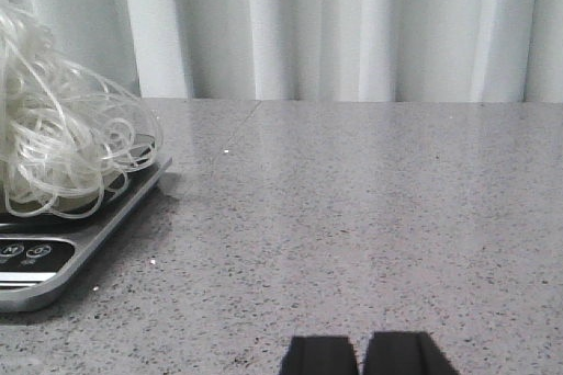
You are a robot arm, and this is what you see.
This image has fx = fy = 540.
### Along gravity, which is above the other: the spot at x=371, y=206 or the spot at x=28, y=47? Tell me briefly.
It's the spot at x=28, y=47.

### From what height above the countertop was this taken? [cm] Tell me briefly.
It's 16.2 cm up.

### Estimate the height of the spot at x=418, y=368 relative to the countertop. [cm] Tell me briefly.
Its height is 9.7 cm.

